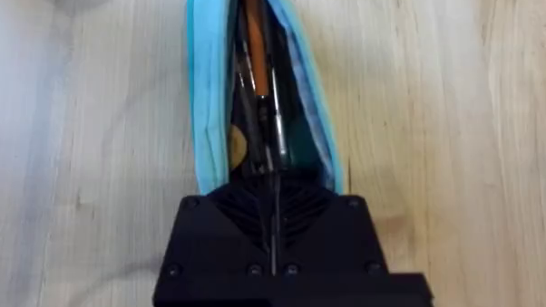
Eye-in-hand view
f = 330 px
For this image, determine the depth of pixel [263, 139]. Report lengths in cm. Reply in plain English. From the lens, pixel [263, 139] is about 23.3 cm away.
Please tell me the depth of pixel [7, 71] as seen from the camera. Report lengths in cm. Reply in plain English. The distance between the lens and pixel [7, 71] is 25.8 cm.
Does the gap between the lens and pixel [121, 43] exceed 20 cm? Yes.
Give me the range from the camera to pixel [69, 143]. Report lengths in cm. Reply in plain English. The camera depth at pixel [69, 143] is 25.3 cm.
